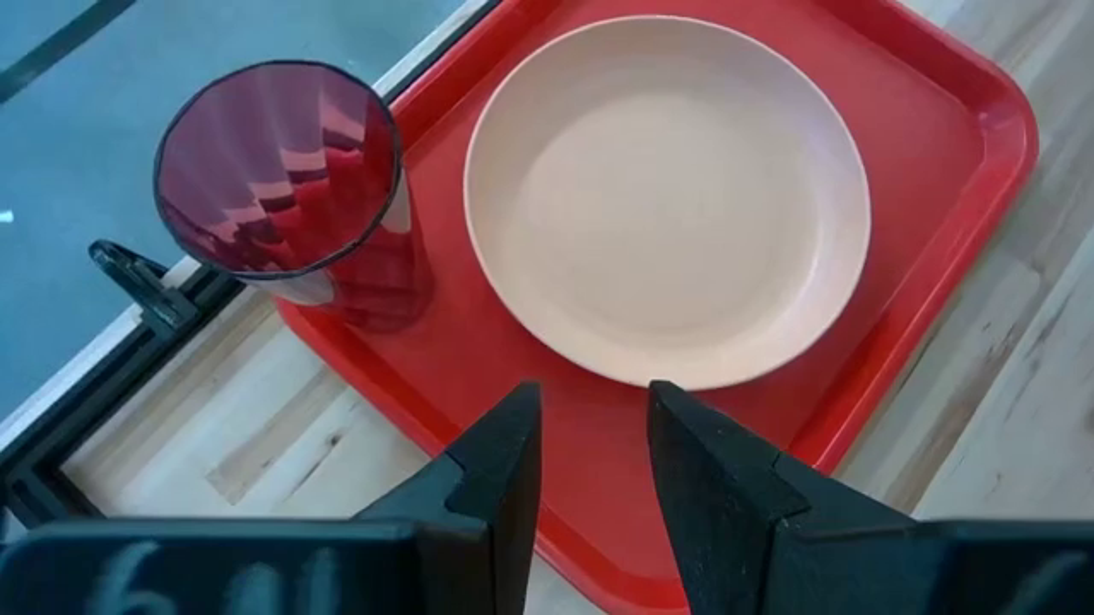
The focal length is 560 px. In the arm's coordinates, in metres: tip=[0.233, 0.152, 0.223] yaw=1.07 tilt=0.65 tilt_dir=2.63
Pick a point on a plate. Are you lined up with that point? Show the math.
Plate: at (667, 193)
Where the gripper would land if it went straight down: (565, 459)
Error right in the picture: about 0.070 m
Error up in the picture: about 0.173 m
Picture right, in the arm's axes = (cos(yaw), sin(yaw)) = (cos(1.07), sin(1.07)) = (0.480, 0.877)
Picture up, in the arm's axes = (-sin(yaw), cos(yaw)) = (-0.877, 0.480)
Move = error right * picture right + error up * picture up = 0.070 * (0.480, 0.877) + 0.173 * (-0.877, 0.480) = (-0.118, 0.144) m
Goal = tip + move = (0.233, 0.152) + (-0.118, 0.144) = (0.115, 0.296) m
Length of the move = sqrt((-0.118)^2 + 0.144^2) = 0.186 m
Lined up (within 0.02 m)? 0.186 >= 0.02, so no
